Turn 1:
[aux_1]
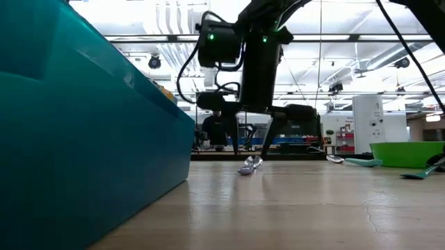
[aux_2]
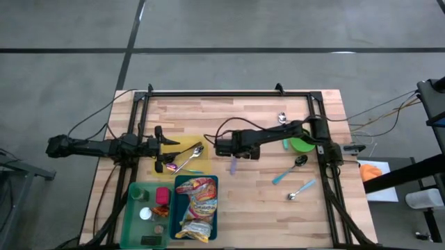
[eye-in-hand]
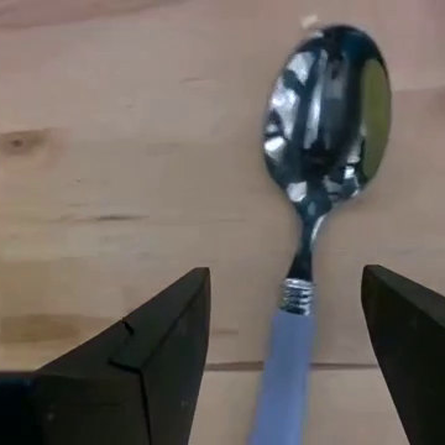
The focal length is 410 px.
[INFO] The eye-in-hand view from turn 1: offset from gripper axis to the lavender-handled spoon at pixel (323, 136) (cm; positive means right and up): (+0.9, +3.8)
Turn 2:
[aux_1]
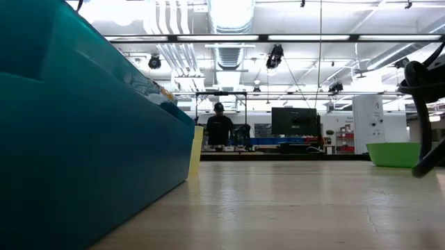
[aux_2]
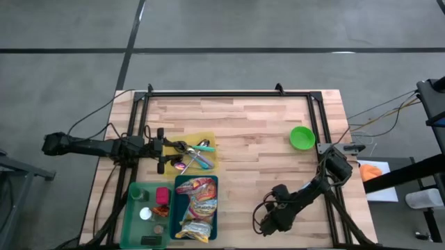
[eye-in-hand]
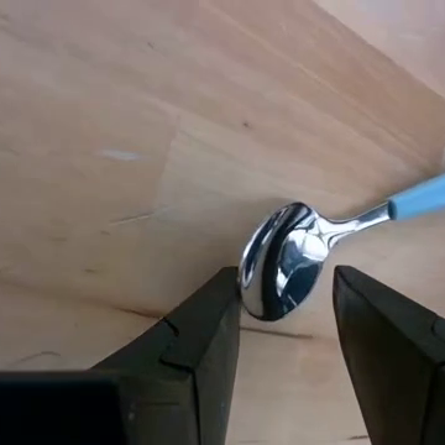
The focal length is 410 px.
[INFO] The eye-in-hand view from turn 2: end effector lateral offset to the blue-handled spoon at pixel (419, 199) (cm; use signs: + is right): +5.2
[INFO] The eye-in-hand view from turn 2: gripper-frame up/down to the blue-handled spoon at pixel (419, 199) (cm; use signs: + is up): +1.0
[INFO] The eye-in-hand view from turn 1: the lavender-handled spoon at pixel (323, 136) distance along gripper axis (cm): 2.3
